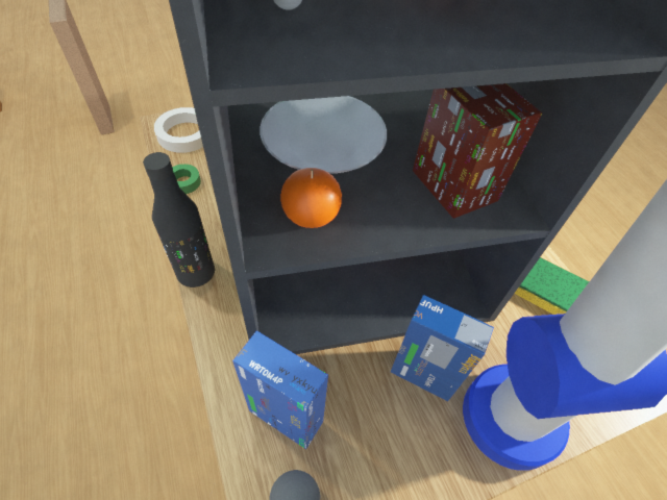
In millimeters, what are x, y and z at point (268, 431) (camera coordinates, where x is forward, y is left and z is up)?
(568, 83, -231)

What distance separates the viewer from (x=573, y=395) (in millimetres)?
392

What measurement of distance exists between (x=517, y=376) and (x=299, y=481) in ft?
0.849

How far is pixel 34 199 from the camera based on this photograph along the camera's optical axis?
5.123 ft

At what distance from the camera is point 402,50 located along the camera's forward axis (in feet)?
1.054

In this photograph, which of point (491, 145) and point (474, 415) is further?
point (474, 415)

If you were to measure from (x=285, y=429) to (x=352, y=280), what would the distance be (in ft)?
0.806

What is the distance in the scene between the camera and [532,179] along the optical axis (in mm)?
523

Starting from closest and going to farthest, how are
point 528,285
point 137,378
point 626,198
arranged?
point 528,285, point 137,378, point 626,198

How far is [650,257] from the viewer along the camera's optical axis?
0.304 m

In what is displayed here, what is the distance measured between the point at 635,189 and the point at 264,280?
5.532 ft

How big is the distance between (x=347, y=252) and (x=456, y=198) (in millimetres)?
134

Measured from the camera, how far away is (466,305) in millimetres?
680

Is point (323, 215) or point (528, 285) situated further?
point (528, 285)

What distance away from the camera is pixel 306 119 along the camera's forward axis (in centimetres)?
59.0

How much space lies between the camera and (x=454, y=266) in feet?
2.371

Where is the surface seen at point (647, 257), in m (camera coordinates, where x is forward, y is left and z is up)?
(0.306, -0.215, -0.005)
